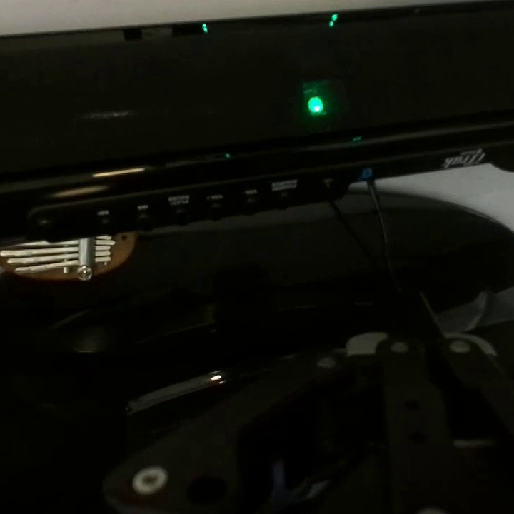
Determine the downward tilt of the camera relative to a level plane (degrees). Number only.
54

